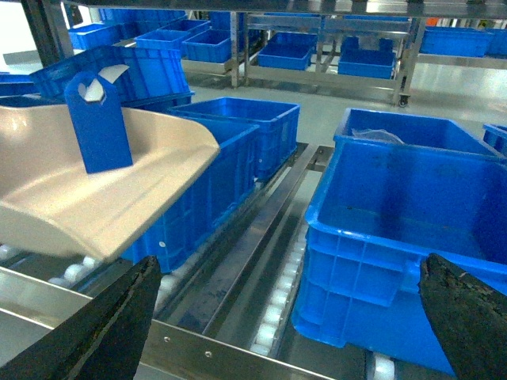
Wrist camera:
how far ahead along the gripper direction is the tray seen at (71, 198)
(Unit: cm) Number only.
20.8
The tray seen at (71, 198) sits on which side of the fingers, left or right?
left
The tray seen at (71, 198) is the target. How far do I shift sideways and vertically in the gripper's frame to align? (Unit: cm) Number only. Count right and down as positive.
[-21.0, 9.9]
